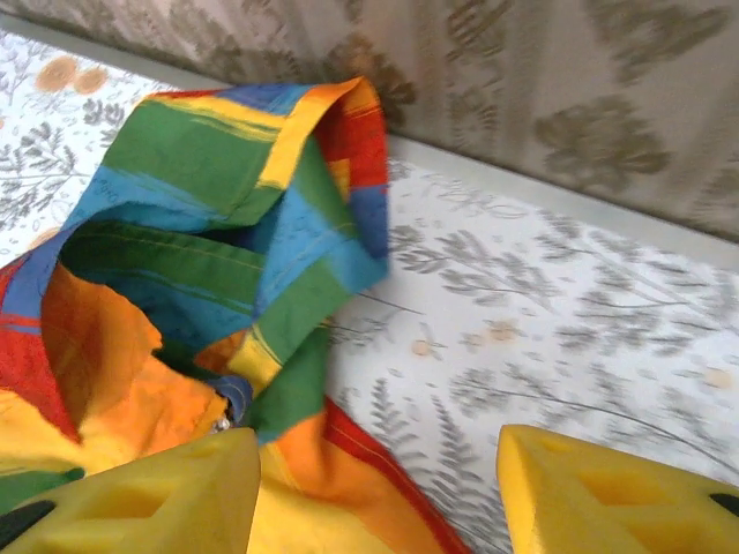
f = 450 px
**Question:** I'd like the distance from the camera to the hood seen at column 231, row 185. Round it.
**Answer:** 0.27 metres

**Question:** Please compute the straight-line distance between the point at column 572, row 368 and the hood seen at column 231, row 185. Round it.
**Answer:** 0.21 metres

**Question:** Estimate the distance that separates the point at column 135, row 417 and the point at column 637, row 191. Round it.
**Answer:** 0.28 metres

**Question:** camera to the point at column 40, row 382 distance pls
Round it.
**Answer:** 0.18 metres

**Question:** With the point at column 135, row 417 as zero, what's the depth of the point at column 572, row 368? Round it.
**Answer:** 0.04 metres

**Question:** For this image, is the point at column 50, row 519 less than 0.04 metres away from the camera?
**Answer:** No

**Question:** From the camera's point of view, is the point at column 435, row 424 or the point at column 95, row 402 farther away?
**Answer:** The point at column 435, row 424

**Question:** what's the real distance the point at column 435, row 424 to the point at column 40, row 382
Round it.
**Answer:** 0.17 metres

